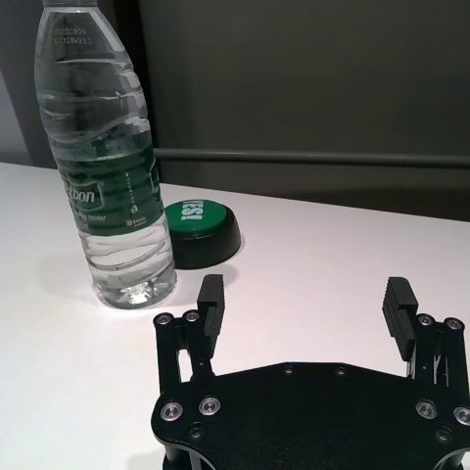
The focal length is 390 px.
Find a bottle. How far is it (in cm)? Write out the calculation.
Position in the image: (91, 97)
Endpoints: (56, 161), (151, 142)
Apparent span = √((151 - 56)² + (161 - 142)²) = 97 px
Physical span ≈ 5.9 cm
Depth = focal length × physical span / apparent span = 390 × 5.9 / 97 = 23.7 cm
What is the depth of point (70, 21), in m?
0.210
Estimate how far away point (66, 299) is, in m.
0.310
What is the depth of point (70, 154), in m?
0.233
